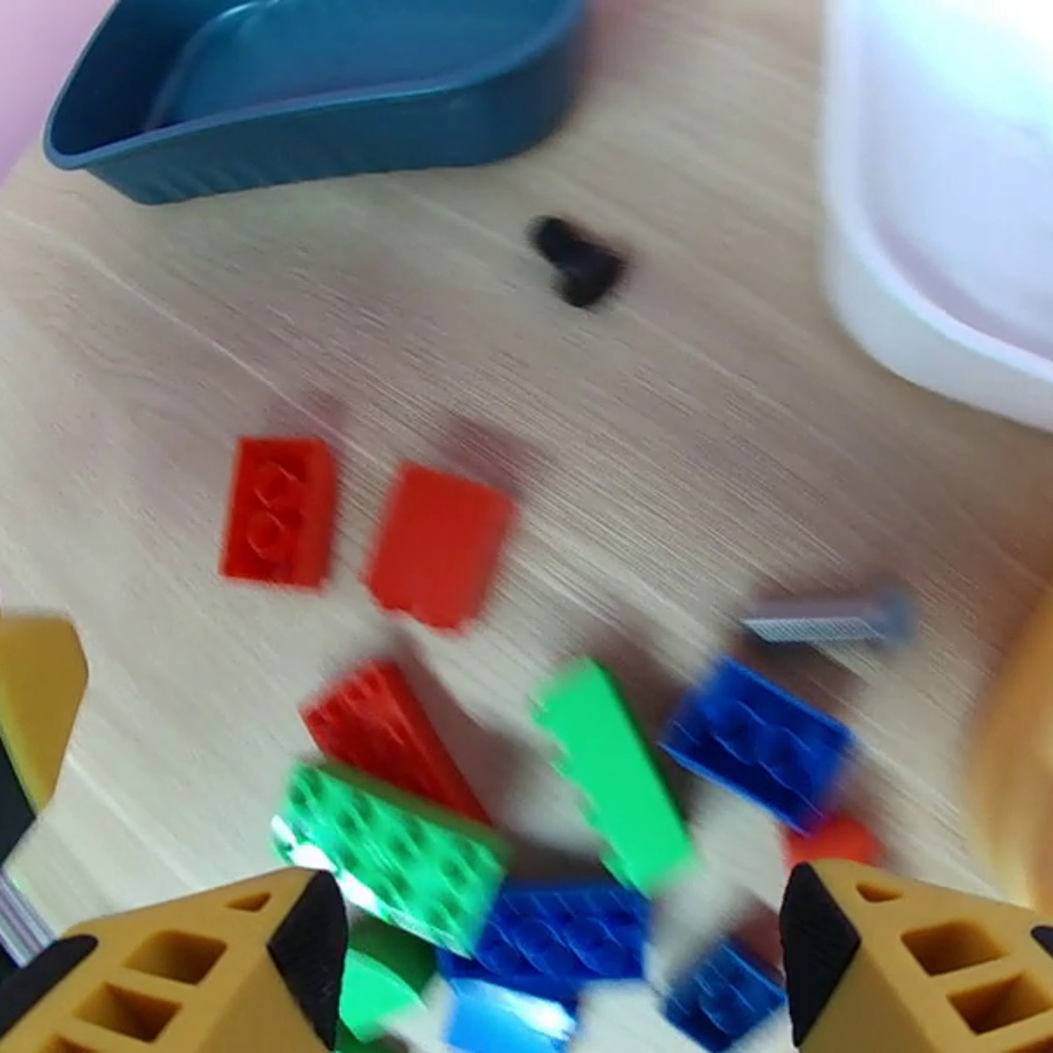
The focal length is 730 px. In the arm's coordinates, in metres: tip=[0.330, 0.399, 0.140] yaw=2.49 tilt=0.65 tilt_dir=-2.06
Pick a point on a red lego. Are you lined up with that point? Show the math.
Red lego: pixel (368, 721)
Spot straight below the gripper: (606, 786)
Error right in the picture ≈ -0.072 m
Error up in the picture ≈ 0.015 m
Picture right, in the arm's axes = (cos(yaw), sin(yaw)) = (cos(2.49), sin(2.49)) = (-0.795, 0.606)
Picture up, in the arm's axes = (-sin(yaw), cos(yaw)) = (-0.606, -0.795)
Move = error right * picture right + error up * picture up = -0.072 * (-0.795, 0.606) + 0.015 * (-0.606, -0.795) = (0.048, -0.056) m
Target = tip + move = (0.330, 0.399) + (0.048, -0.056) = (0.378, 0.343) m
Distance to move = sqrt(0.048^2 + (-0.056)^2) = 0.074 m
Lined up (within 0.02 m)? 0.074 >= 0.02, so no
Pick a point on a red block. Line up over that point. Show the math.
Red block: pixel (281, 513)
Spot straight below the gripper: (606, 786)
Error right in the picture ≈ -0.103 m
Error up in the picture ≈ 0.080 m
Picture right, in the arm's axes = (cos(yaw), sin(yaw)) = (cos(2.49), sin(2.49)) = (-0.795, 0.606)
Picture up, in the arm's axes = (-sin(yaw), cos(yaw)) = (-0.606, -0.795)
Move = error right * picture right + error up * picture up = -0.103 * (-0.795, 0.606) + 0.080 * (-0.606, -0.795) = (0.033, -0.126) m
Target = tip + move = (0.330, 0.399) + (0.033, -0.126) = (0.363, 0.273) m
Distance to move = sqrt(0.033^2 + (-0.126)^2) = 0.130 m
Lined up already (within 0.02 m)? 0.130 >= 0.02, so no
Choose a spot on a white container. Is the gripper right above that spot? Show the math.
White container: pixel (1022, 253)
Spot straight below the gripper: (606, 786)
Error right in the picture ≈ 0.165 m
Error up in the picture ≈ 0.176 m
Picture right, in the arm's axes = (cos(yaw), sin(yaw)) = (cos(2.49), sin(2.49)) = (-0.795, 0.606)
Picture up, in the arm's axes = (-sin(yaw), cos(yaw)) = (-0.606, -0.795)
Move = error right * picture right + error up * picture up = 0.165 * (-0.795, 0.606) + 0.176 * (-0.606, -0.795) = (-0.238, -0.040) m
Target = tip + move = (0.330, 0.399) + (-0.238, -0.040) = (0.092, 0.359) m
Distance to move = sqrt((-0.238)^2 + (-0.040)^2) = 0.241 m
Lined up (within 0.02 m)? 0.241 >= 0.02, so no
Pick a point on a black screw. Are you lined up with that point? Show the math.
Black screw: pixel (589, 269)
Spot straight below the gripper: (606, 786)
Error right in the picture ≈ -0.002 m
Error up in the picture ≈ 0.153 m
Picture right, in the arm's axes = (cos(yaw), sin(yaw)) = (cos(2.49), sin(2.49)) = (-0.795, 0.606)
Picture up, in the arm's axes = (-sin(yaw), cos(yaw)) = (-0.606, -0.795)
Move = error right * picture right + error up * picture up = -0.002 * (-0.795, 0.606) + 0.153 * (-0.606, -0.795) = (-0.091, -0.123) m
Target = tip + move = (0.330, 0.399) + (-0.091, -0.123) = (0.239, 0.276) m
Distance to move = sqrt((-0.091)^2 + (-0.123)^2) = 0.153 m
Lined up (within 0.02 m)? 0.153 >= 0.02, so no
